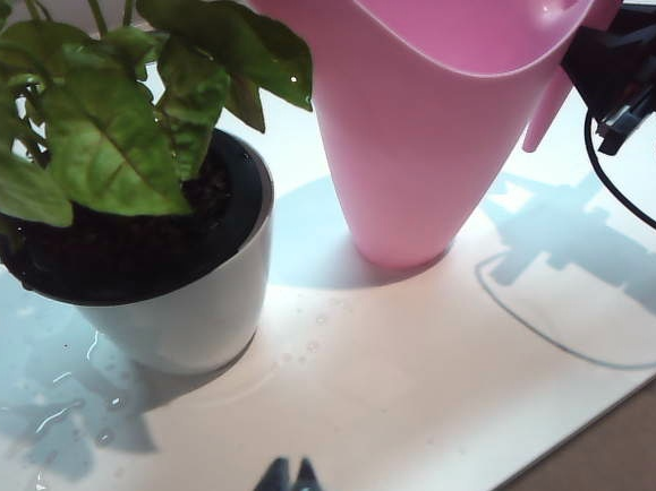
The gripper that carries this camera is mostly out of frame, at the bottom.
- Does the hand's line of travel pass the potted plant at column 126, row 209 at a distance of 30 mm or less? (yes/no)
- No
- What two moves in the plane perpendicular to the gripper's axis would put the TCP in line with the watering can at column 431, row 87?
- Right: 49 mm and up: 37 mm
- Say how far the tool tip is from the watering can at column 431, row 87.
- 204 mm
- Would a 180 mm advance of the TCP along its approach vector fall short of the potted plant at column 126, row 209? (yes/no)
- No
